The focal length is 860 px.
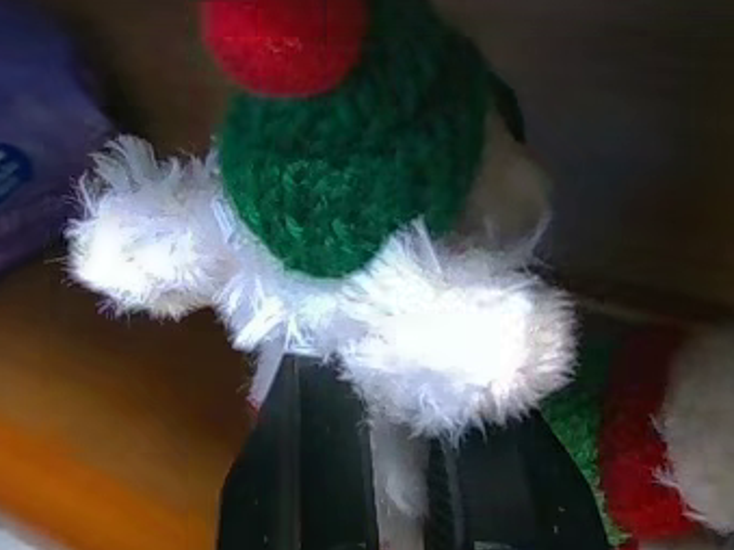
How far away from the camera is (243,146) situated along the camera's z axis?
0.09m

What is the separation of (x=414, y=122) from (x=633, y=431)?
46mm

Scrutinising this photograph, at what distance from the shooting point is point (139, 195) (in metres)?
0.11

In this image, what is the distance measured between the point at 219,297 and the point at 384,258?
0.03 metres

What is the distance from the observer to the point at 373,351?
0.279 feet

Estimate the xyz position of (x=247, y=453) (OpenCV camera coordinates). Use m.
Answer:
(-0.011, 0.017, 0.079)

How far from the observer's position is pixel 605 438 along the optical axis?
0.339 feet

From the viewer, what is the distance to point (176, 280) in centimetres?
10.3

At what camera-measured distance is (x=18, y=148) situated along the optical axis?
0.30 meters

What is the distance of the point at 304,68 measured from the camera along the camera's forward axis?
0.277ft

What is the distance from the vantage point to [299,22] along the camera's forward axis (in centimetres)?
8.7

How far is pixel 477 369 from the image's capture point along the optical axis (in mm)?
81

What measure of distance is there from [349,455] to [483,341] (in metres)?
0.02

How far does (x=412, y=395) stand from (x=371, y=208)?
0.02 m

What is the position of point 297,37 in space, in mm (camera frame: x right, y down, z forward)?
(-7, -24, 86)

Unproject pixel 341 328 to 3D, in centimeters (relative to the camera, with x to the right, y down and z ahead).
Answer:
(-0.3, 0.5, 8.8)
